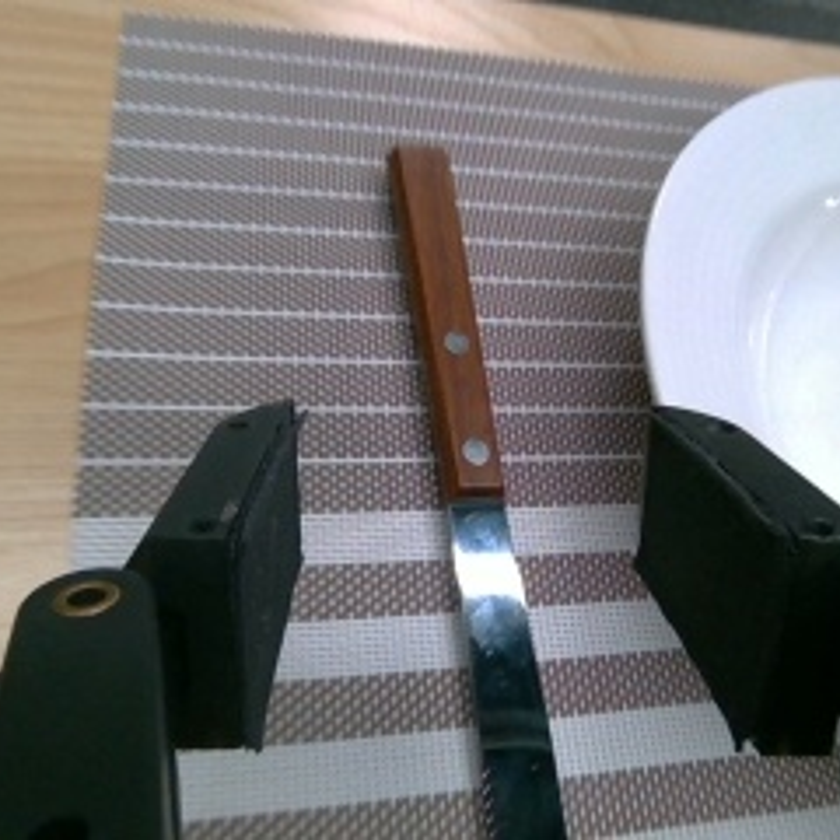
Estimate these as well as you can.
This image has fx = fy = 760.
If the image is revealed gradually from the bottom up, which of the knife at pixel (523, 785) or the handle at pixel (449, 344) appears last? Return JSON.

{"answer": "the handle"}

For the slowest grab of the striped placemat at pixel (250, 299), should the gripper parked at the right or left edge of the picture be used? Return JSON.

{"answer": "right"}

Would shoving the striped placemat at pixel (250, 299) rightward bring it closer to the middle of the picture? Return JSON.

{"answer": "yes"}

